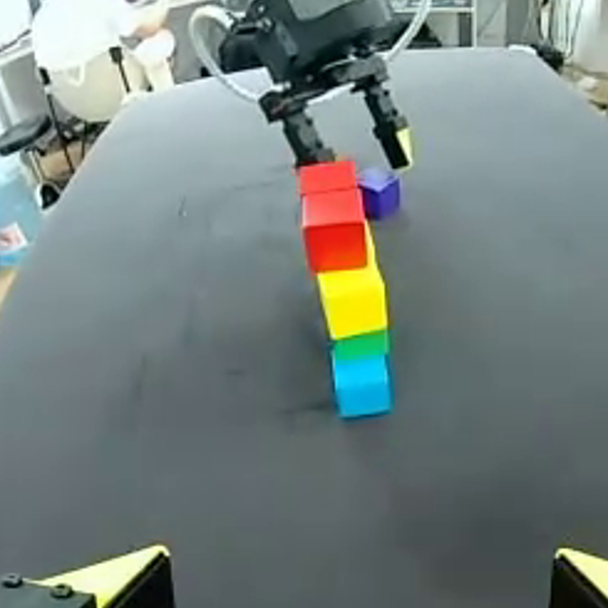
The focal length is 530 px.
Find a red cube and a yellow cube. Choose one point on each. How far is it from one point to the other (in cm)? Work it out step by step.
Red cube: at (331, 217), depth ~ 24.5 cm
Yellow cube: at (353, 294), depth ~ 25.4 cm
Difference across the image ~ 3.8 cm
Depth difference = 25.4 - 24.5 = 0.9 cm
Total distance = sqrt(difference across the image**2 + depth difference**2) = sqrt(3.8**2 + 0.9**2) = 3.9 cm
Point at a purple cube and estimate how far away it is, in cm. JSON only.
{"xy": [380, 187], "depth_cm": 42.0}
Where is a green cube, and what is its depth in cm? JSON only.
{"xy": [371, 343], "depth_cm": 28.5}
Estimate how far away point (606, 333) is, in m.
0.34
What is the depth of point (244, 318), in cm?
37.7
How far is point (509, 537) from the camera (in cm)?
25.8
